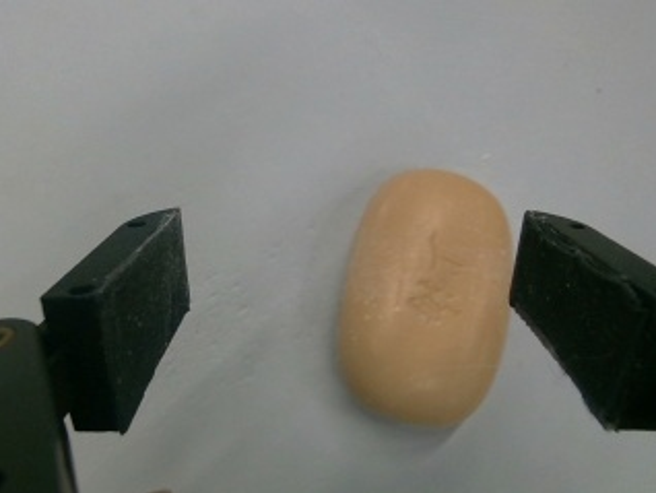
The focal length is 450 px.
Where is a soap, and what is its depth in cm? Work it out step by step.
Position in the image: (423, 298)
Edges: (402, 422), (452, 173)
Size in the image = √((452 − 402)² + (422 − 173)²) = 254 px
Actual size ≈ 9.1 cm
Depth = focal length × actual size / size in the image = 450 × 9.1 / 254 = 16.1 cm
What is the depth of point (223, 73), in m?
0.20
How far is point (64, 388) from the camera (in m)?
0.07
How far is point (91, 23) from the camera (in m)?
0.20
